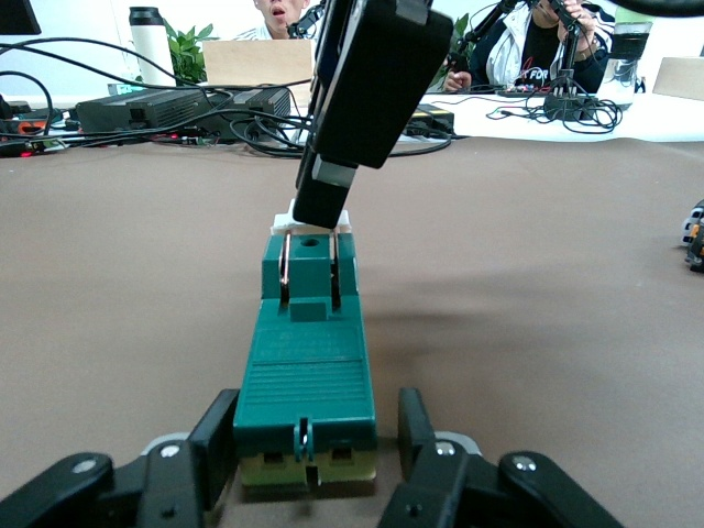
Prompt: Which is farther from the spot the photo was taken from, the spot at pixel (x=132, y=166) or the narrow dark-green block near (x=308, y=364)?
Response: The spot at pixel (x=132, y=166).

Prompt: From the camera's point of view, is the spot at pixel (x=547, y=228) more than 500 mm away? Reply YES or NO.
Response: NO.

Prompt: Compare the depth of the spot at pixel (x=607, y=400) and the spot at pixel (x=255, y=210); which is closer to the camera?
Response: The spot at pixel (x=607, y=400).

